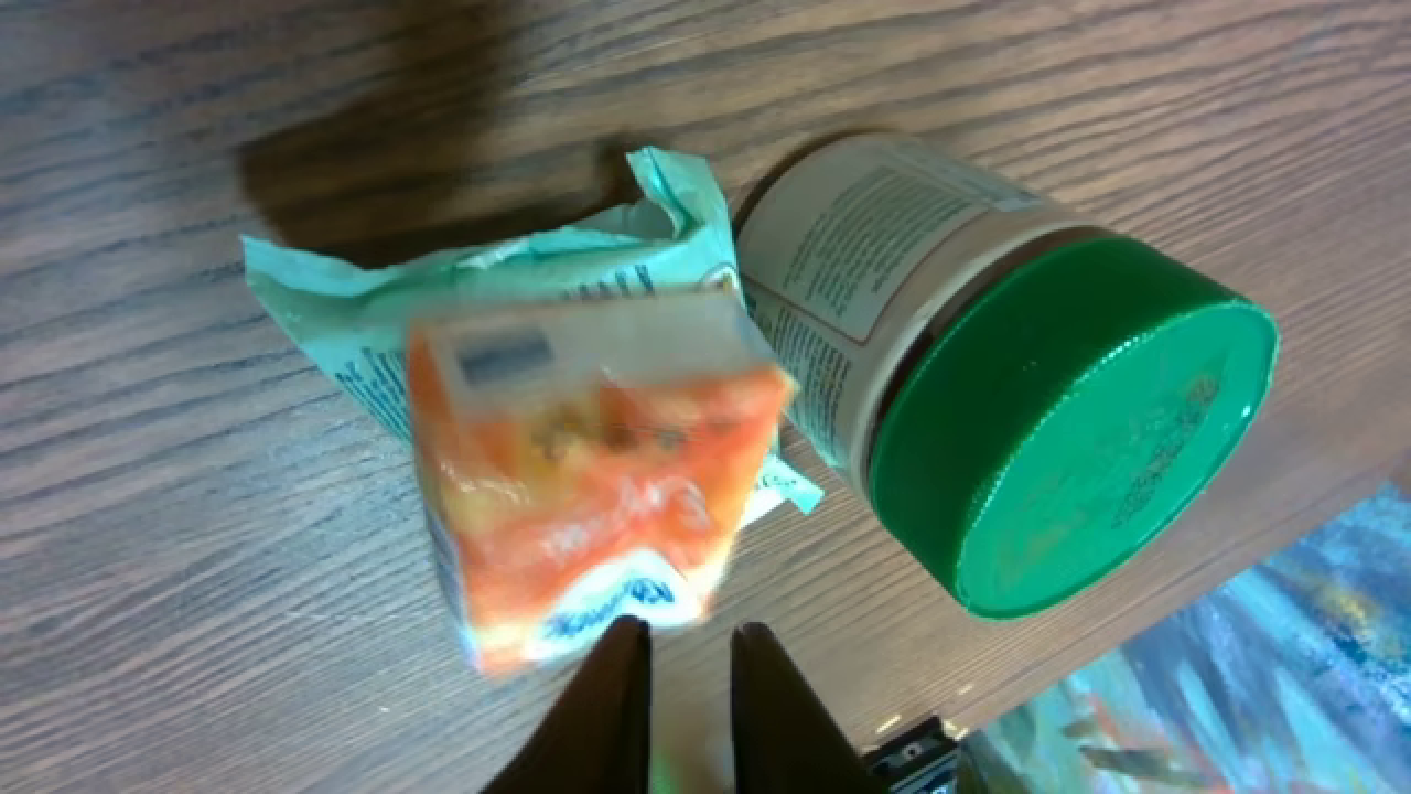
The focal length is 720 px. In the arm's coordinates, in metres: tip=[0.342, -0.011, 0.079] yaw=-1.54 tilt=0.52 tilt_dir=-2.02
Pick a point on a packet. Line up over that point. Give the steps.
Packet: pixel (596, 437)
Going straight down, the gripper lands at: (627, 529)
Gap right in the picture ~ -0.002 m
Gap up in the picture ~ 0.017 m
Picture right, in the arm's axes = (cos(yaw), sin(yaw)) = (cos(-1.54), sin(-1.54)) = (0.031, -1.000)
Picture up, in the arm's axes = (-sin(yaw), cos(yaw)) = (1.000, 0.031)
Move = gap right * picture right + gap up * picture up = -0.002 * (0.031, -1.000) + 0.017 * (1.000, 0.031) = (0.017, 0.003) m
Goal = tip + move = (0.342, -0.011) + (0.017, 0.003) = (0.359, -0.008) m
Distance to move = sqrt(0.017**2 + 0.003**2) = 0.017 m
Lined up before moving (within 0.02 m)? 0.017 < 0.02, so yes
